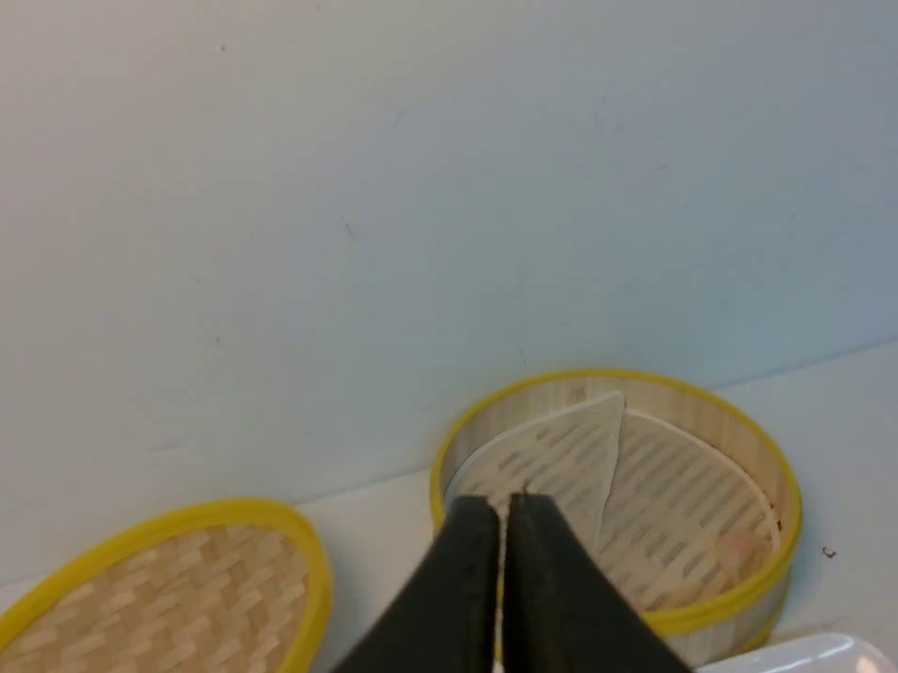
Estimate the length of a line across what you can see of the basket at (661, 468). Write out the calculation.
Real size ≈ 25.9 cm
Opposite edges: (474, 406), (788, 576)
Apparent size = sqrt((788 - 474)^2 + (576 - 406)^2) = 357 px
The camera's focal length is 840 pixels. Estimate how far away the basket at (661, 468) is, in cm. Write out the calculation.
Depth = focal length * real size / apparent size = 840 * 25.9 / 357 = 60.9 cm
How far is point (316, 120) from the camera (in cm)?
51.4
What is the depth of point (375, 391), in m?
0.652
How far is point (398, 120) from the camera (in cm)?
53.4
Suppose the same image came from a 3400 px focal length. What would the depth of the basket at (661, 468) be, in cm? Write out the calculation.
Depth = focal length * real size / apparent size = 3400 * 25.9 / 357 = 246.7 cm
